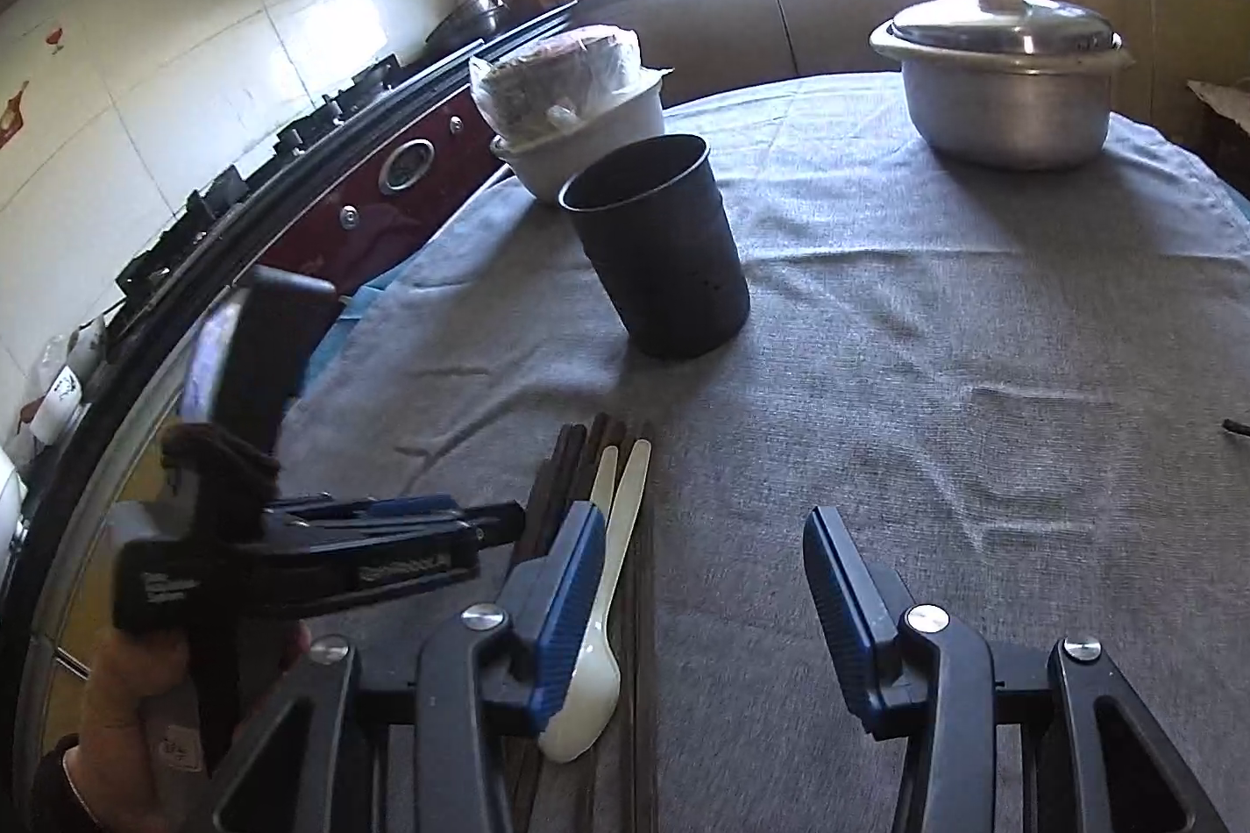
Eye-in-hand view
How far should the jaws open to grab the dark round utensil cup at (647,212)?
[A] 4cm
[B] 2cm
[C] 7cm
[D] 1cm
C
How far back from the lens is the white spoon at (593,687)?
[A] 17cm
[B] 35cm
A
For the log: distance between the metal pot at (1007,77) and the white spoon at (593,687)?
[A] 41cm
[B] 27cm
A
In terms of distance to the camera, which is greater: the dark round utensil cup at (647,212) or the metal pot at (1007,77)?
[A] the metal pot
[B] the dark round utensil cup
A
